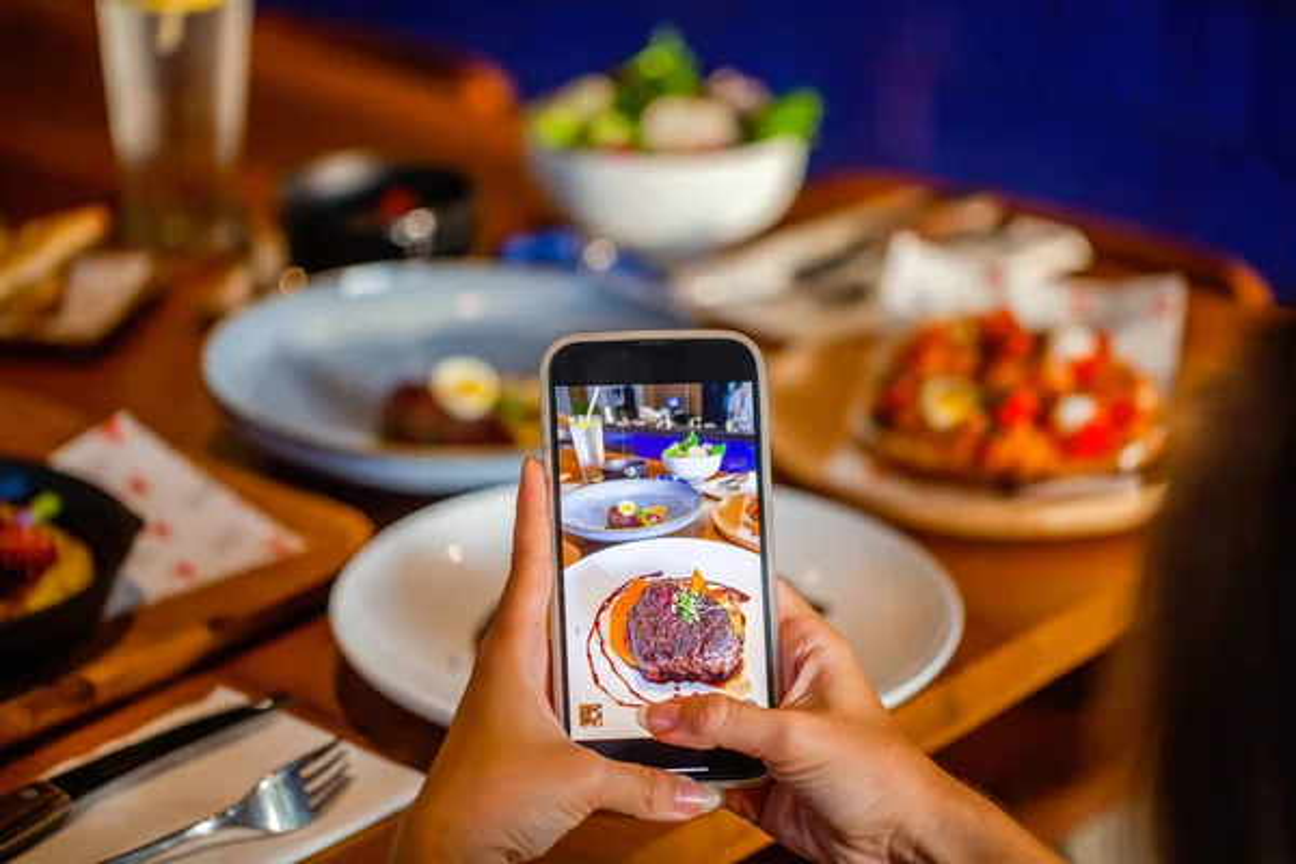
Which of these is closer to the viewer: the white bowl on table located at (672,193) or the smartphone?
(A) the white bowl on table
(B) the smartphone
B
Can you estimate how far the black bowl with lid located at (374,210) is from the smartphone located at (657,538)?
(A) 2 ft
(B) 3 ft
A
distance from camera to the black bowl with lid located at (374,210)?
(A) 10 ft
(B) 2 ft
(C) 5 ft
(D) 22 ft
C
